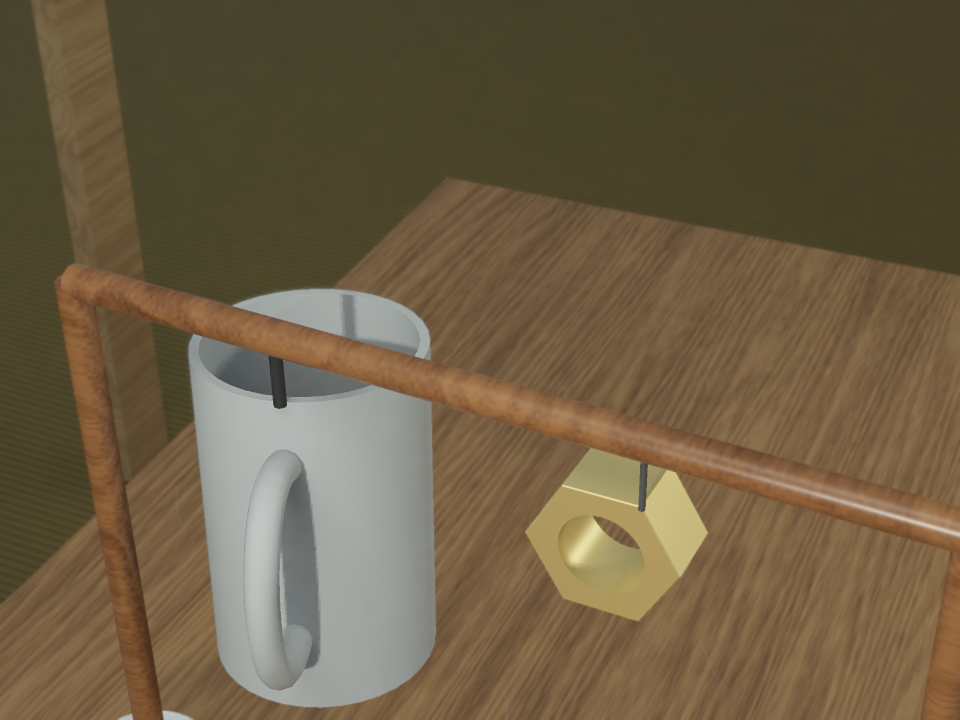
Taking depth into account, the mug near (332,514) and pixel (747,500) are 26 inches apart.
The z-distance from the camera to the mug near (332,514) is 19 inches.
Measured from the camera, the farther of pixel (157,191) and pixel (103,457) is pixel (157,191).
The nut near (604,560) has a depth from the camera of 18 inches.
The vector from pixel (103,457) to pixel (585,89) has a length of 109 inches.
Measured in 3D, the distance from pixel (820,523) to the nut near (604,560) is 26 inches.
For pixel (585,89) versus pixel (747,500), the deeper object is pixel (585,89).
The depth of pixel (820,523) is 42 inches.
